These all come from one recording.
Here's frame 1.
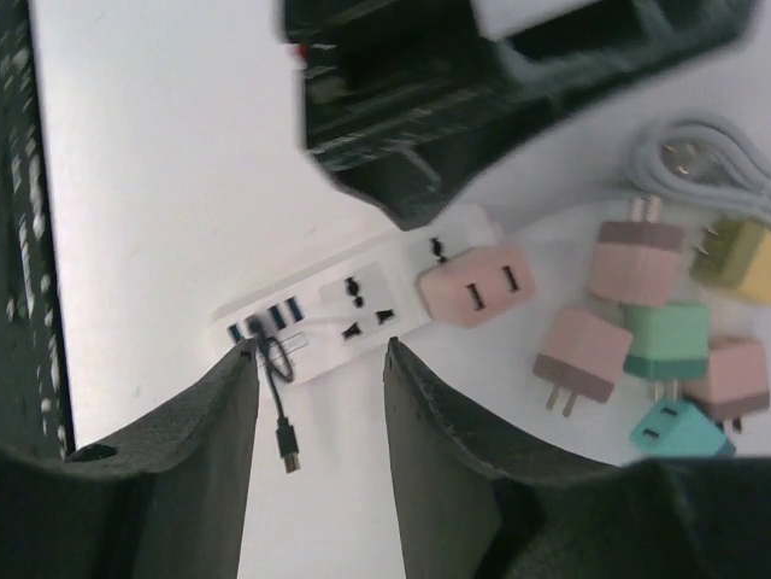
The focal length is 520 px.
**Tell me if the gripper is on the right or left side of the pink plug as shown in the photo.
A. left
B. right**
A

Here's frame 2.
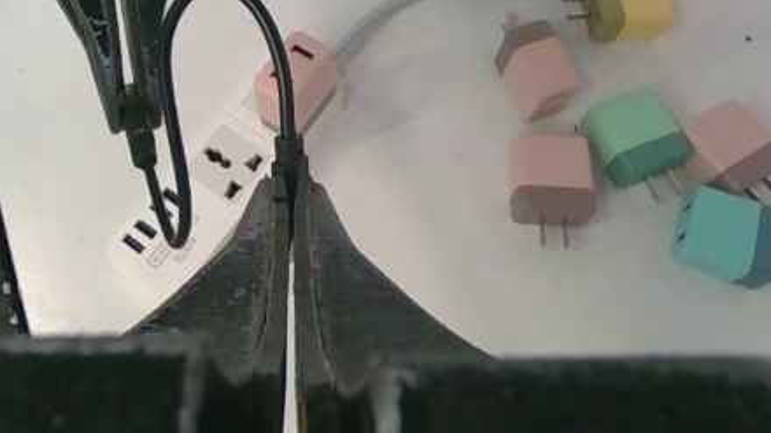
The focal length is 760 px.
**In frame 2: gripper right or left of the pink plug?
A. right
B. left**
B

